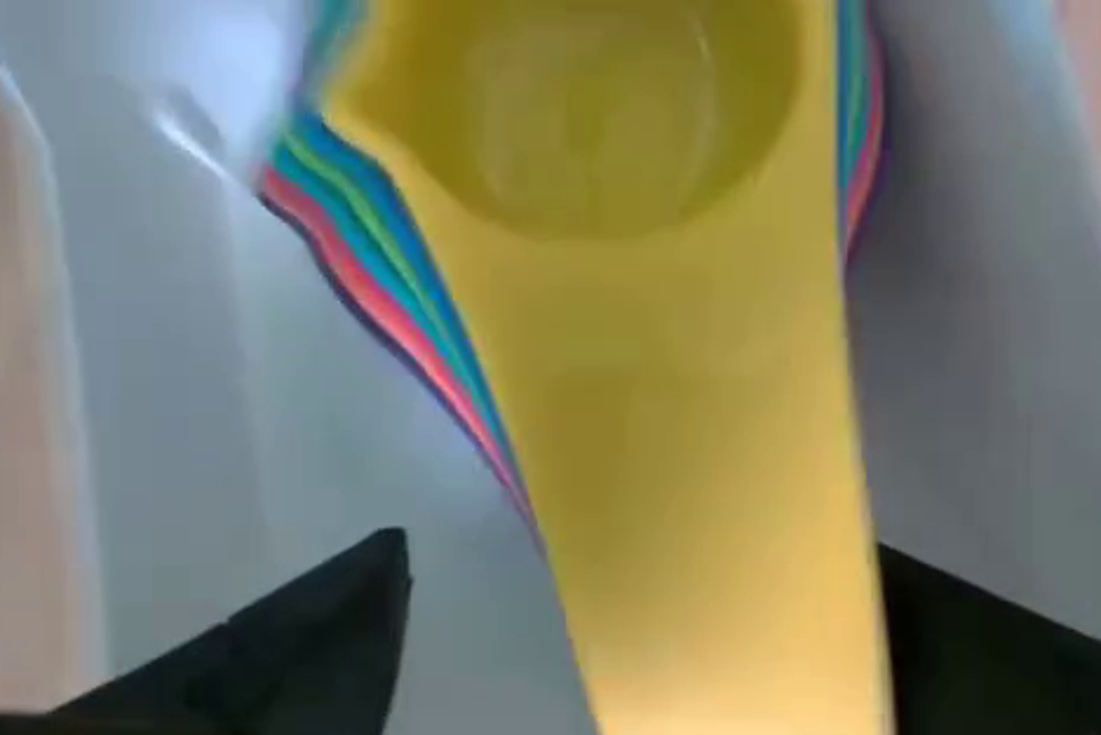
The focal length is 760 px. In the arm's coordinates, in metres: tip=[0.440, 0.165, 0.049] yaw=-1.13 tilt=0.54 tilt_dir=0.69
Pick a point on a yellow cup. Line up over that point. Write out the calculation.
Yellow cup: pixel (585, 142)
Where the gripper would land: (603, 556)
Gap right in the image ≈ 0.001 m
Gap up in the image ≈ 0.042 m
Image right, in the arm's axes = (cos(yaw), sin(yaw)) = (cos(-1.13), sin(-1.13)) = (0.427, -0.904)
Image up, in the arm's axes = (-sin(yaw), cos(yaw)) = (0.904, 0.427)
Move = gap right × image right + gap up × image up = 0.001 × (0.427, -0.904) + 0.042 × (0.904, 0.427) = (0.038, 0.017) m
New position = tip + move = (0.440, 0.165) + (0.038, 0.017) = (0.478, 0.182) m
Length of the move = √(0.038² + 0.017²) = 0.042 m
Already lined up (within 0.02 m)? 0.042 ≥ 0.02, so no
